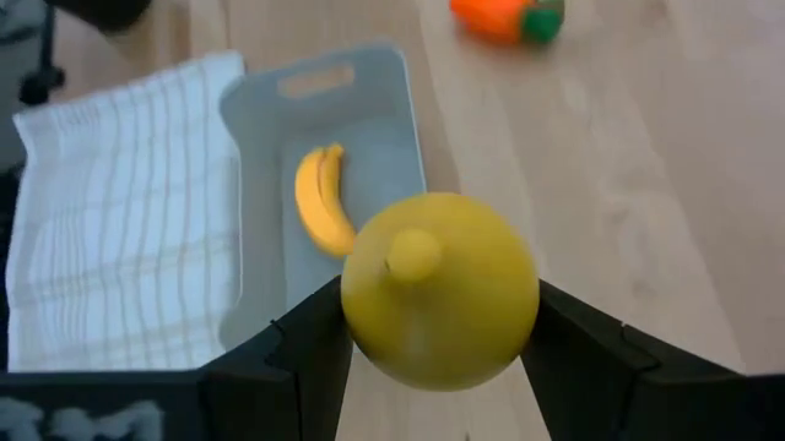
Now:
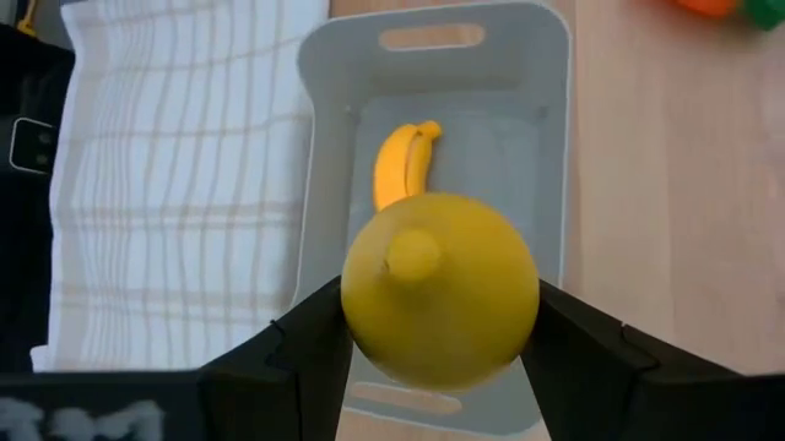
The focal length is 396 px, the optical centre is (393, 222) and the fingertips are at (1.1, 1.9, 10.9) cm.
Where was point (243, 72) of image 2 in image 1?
[180, 138]
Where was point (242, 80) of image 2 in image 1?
[180, 144]
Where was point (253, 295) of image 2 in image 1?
[207, 316]
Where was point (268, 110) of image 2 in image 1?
[204, 163]
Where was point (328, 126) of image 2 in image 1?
[253, 164]
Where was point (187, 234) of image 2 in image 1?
[142, 280]
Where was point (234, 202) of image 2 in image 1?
[182, 242]
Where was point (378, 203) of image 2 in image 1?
[305, 222]
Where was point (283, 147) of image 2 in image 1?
[220, 188]
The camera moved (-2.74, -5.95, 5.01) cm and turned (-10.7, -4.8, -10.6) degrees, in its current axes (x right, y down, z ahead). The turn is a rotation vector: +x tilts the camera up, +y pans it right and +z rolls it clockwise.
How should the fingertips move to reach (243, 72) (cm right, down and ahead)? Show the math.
Same point in image 1: (180, 138)
Lens distortion: small
Corrected for the turn = (180, 138) rotated by (10.7, 4.8, 10.6) degrees = (234, 25)
Shift in y = 25 − 72 = -47 px
Pixels from centre = 25 − 222 = -197 px
Depth = (focal length × move down − pixels from centre × move ahead) ÷ shift = (396 × (-5.95) − (-197) × 5.01) ÷ (-47) = (-2356.2 − (-986.97)) ÷ (-47) = -1369.23 ÷ (-47) = 29.1 cm
Right of the camera = (x − centre x) × depth ÷ focal length = (243 − 393) × 29.1 ÷ 396 = -11.0 cm
Down from the camera = (y − centre y) × depth ÷ focal length = (72 − 222) × 29.1 ÷ 396 = -11.0 cm
Offset = (right, down, depth) − fingertips = (-11.0, -11.0, 29.1) − (1.1, 1.9, 10.9) = (-12.1, -12.9, 18.2) cm
Would closing now pinch that exact spot? no
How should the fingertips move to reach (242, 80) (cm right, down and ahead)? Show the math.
Same point in image 1: (180, 144)
Lens distortion: small
Corrected for the turn = (180, 144) rotated by (10.7, 4.8, 10.6) degrees = (234, 32)
Shift in y = 32 − 80 = -48 px
Pixels from centre = 32 − 222 = -190 px
Depth = (focal length × move down − pixels from centre × move ahead) ÷ shift = (396 × (-5.95) − (-190) × 5.01) ÷ (-48) = (-2356.2 − (-951.9)) ÷ (-48) = -1404.3 ÷ (-48) = 29.3 cm
Right of the camera ≈ -11.3 cm
Down from the camera ≈ -10.7 cm
Offset = (right, down, depth) − fingertips = (-11.3, -10.7, 29.3) − (1.1, 1.9, 10.9) = (-12.4, -12.6, 18.4) cm
Would closing now pinch that exact spot? no
